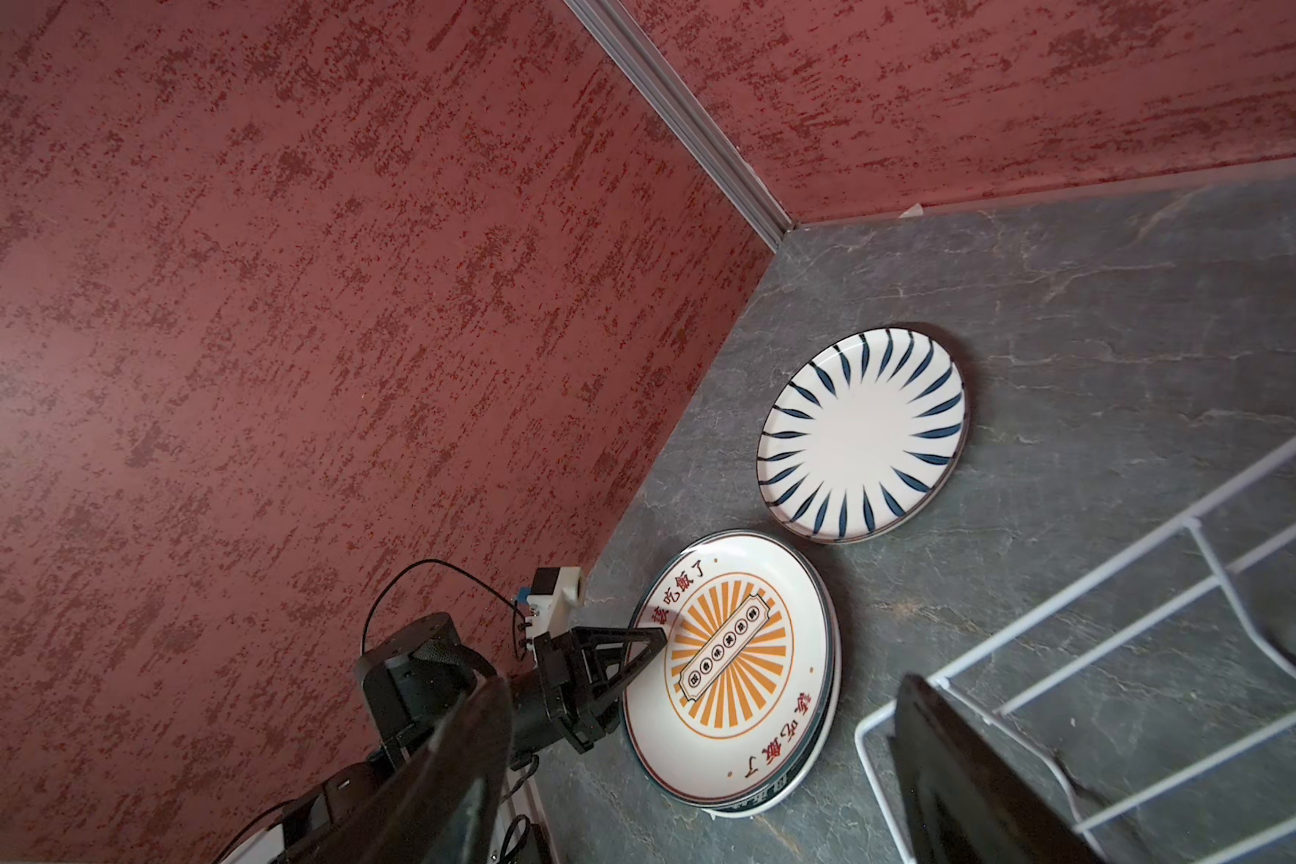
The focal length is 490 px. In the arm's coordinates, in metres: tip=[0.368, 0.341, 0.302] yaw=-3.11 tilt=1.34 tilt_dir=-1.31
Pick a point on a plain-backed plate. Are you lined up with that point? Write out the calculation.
Plain-backed plate: at (861, 444)
Where the gripper would land if lowered vertically: (1089, 851)
Gap right in the image ≈ -0.041 m
Gap up in the image ≈ 0.268 m
Image right, in the arm's axes = (cos(yaw), sin(yaw)) = (cos(-3.11), sin(-3.11)) = (-1.000, -0.032)
Image up, in the arm's axes = (-sin(yaw), cos(yaw)) = (0.032, -1.000)
Move = gap right × image right + gap up × image up = -0.041 × (-1.000, -0.032) + 0.268 × (0.032, -1.000) = (0.050, -0.267) m
Goal = tip + move = (0.368, 0.341) + (0.050, -0.267) = (0.418, 0.074) m
Length of the move = √(0.050² + (-0.267)²) = 0.272 m
Lined up (within 0.02 m)? 0.272 ≥ 0.02, so no
